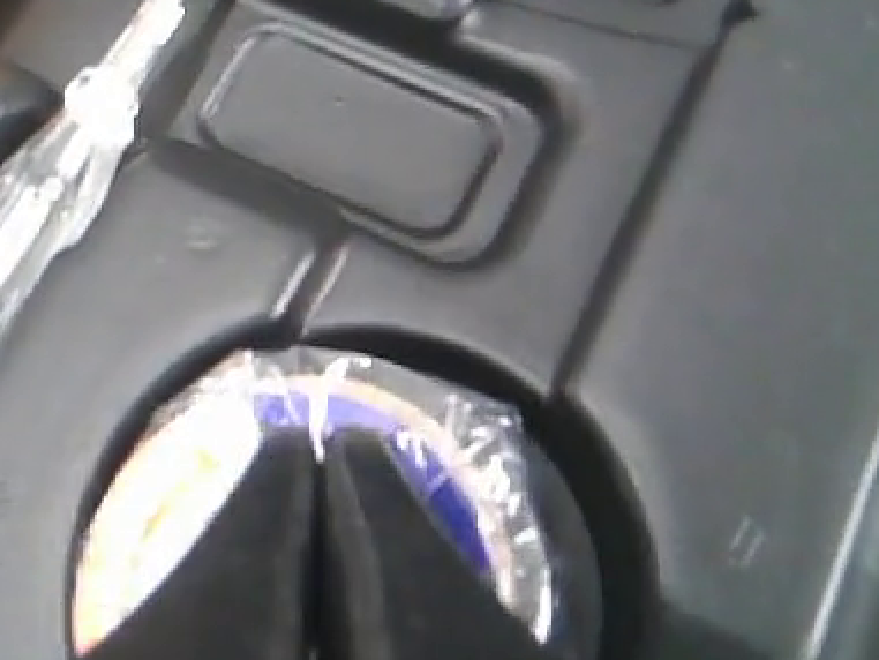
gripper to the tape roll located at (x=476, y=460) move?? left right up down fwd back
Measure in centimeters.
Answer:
1.7cm to the right, 1.2cm up and 0.2cm back
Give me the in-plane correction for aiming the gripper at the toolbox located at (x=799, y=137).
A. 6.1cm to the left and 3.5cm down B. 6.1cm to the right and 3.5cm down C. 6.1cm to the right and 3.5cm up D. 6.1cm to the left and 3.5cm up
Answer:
C. 6.1cm to the right and 3.5cm up
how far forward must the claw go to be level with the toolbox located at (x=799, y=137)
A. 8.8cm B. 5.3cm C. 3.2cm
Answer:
C. 3.2cm
